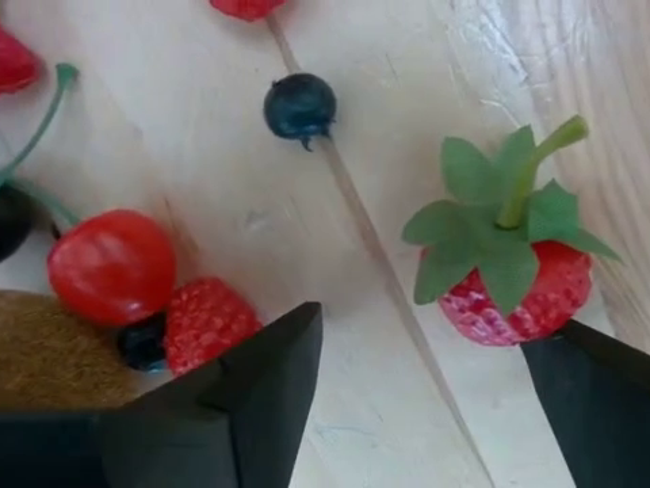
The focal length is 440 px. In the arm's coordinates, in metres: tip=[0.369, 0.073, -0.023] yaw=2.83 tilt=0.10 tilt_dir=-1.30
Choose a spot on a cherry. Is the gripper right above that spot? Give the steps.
Cherry: pixel (110, 265)
Spot straight below the gripper: (427, 321)
Gap right in the image ≈ -0.066 m
Gap up in the image ≈ 0.019 m
Image right, in the arm's axes = (cos(yaw), sin(yaw)) = (cos(2.83), sin(2.83)) = (-0.952, 0.307)
Image up, in the arm's axes = (-sin(yaw), cos(yaw)) = (-0.307, -0.952)
Move = gap right × image right + gap up × image up = -0.066 × (-0.952, 0.307) + 0.019 × (-0.307, -0.952) = (0.057, -0.038) m
Goal = tip + move = (0.369, 0.073) + (0.057, -0.038) = (0.426, 0.035) m
Distance to move = √(0.057² + (-0.038)²) = 0.069 m
Lined up (within 0.02 m)? 0.069 ≥ 0.02, so no
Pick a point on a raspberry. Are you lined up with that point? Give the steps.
Raspberry: pixel (207, 323)
Spot straight below the gripper: (427, 321)
Gap right in the image ≈ -0.047 m
Gap up in the image ≈ 0.006 m
Image right, in the arm's axes = (cos(yaw), sin(yaw)) = (cos(2.83), sin(2.83)) = (-0.952, 0.307)
Image up, in the arm's axes = (-sin(yaw), cos(yaw)) = (-0.307, -0.952)
Move = gap right × image right + gap up × image up = -0.047 × (-0.952, 0.307) + 0.006 × (-0.307, -0.952) = (0.043, -0.020) m
Goal = tip + move = (0.369, 0.073) + (0.043, -0.020) = (0.412, 0.053) m
Distance to move = √(0.043² + (-0.020)²) = 0.047 m
Lined up (within 0.02 m)? 0.047 ≥ 0.02, so no
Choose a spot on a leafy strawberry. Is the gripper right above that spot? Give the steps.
Leafy strawberry: pixel (512, 293)
Spot straight below the gripper: (427, 321)
Gap right in the image ≈ 0.013 m
Gap up in the image ≈ 0.019 m
Image right, in the arm's axes = (cos(yaw), sin(yaw)) = (cos(2.83), sin(2.83)) = (-0.952, 0.307)
Image up, in the arm's axes = (-sin(yaw), cos(yaw)) = (-0.307, -0.952)
Move = gap right × image right + gap up × image up = 0.013 × (-0.952, 0.307) + 0.019 × (-0.307, -0.952) = (-0.018, -0.014) m
Goal = tip + move = (0.369, 0.073) + (-0.018, -0.014) = (0.351, 0.059) m
Distance to move = √((-0.018)² + (-0.014)²) = 0.023 m
Lined up (within 0.02 m)? 0.023 ≥ 0.02, so no
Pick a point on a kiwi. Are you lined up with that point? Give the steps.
Kiwi: pixel (18, 355)
Spot straight below the gripper: (427, 321)
Gap right in the image ≈ -0.082 m
Gap up in the image ≈ 0.002 m
Image right, in the arm's axes = (cos(yaw), sin(yaw)) = (cos(2.83), sin(2.83)) = (-0.952, 0.307)
Image up, in the arm's axes = (-sin(yaw), cos(yaw)) = (-0.307, -0.952)
Move = gap right × image right + gap up × image up = -0.082 × (-0.952, 0.307) + 0.002 × (-0.307, -0.952) = (0.077, -0.027) m
Goal = tip + move = (0.369, 0.073) + (0.077, -0.027) = (0.446, 0.046) m
Distance to move = √(0.077² + (-0.027)²) = 0.082 m
Lined up (within 0.02 m)? 0.082 ≥ 0.02, so no
